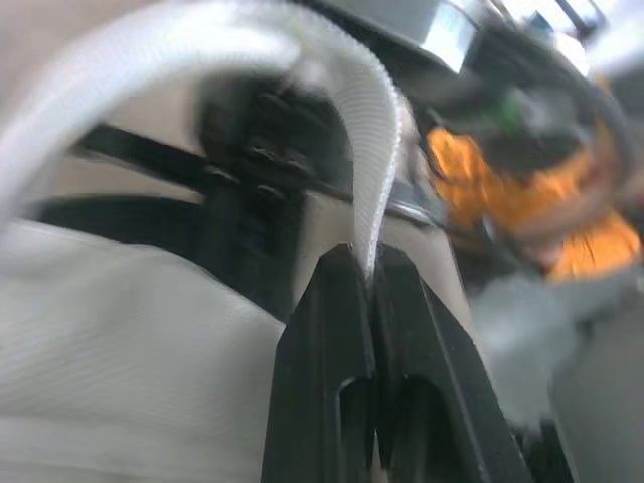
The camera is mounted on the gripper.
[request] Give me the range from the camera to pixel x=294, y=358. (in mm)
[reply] 61 millimetres or so.
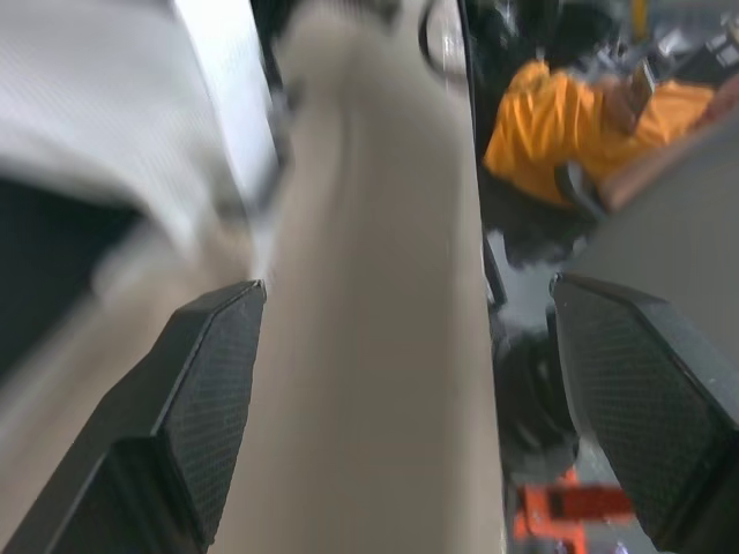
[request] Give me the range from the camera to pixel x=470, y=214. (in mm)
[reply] 298 millimetres or so.
